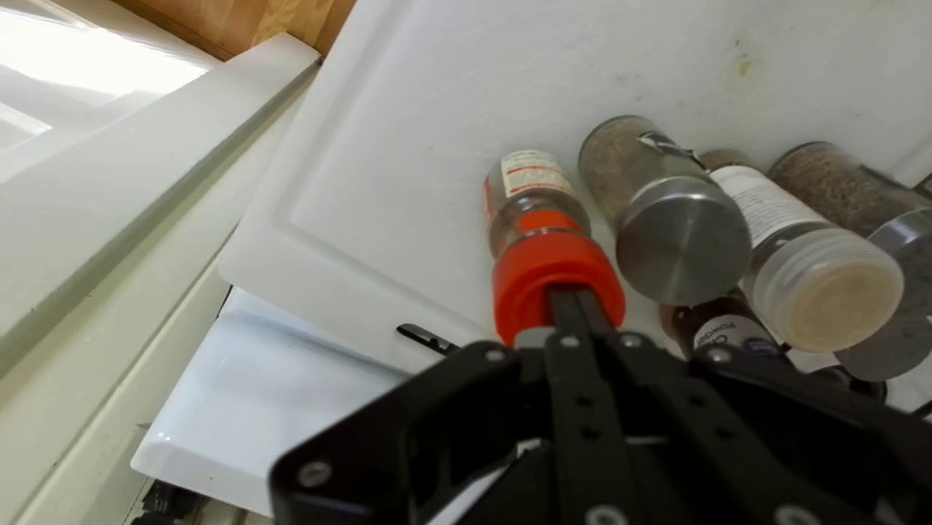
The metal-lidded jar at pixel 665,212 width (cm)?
Just about 3.7 cm.

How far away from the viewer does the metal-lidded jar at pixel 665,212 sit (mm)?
Maybe 177 mm.

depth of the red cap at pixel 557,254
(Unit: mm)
Approximately 168 mm.

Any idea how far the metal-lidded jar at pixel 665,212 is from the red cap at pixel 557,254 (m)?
Close to 0.041 m.

